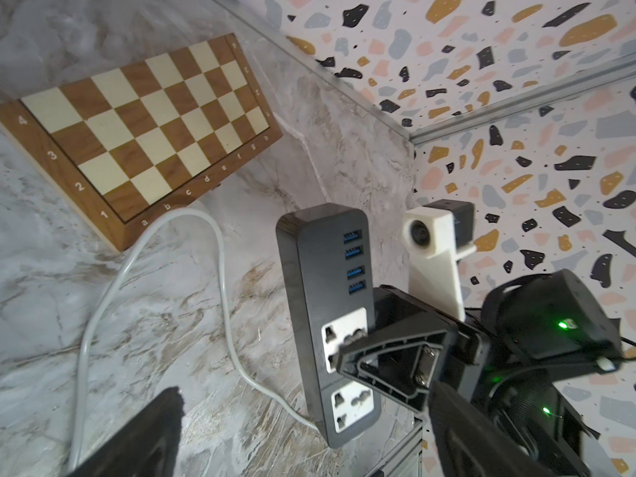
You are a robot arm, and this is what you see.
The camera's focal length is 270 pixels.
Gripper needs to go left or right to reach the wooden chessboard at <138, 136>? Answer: My answer: left.
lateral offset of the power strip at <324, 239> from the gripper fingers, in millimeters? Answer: That's 9 millimeters right.
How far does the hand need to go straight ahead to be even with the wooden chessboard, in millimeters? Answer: 204 millimeters more.
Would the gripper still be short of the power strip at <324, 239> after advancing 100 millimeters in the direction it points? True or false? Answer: false
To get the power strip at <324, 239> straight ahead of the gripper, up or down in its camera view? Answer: Go up to aim at the power strip at <324, 239>.
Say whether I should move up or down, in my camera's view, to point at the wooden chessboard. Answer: Nudge it up.
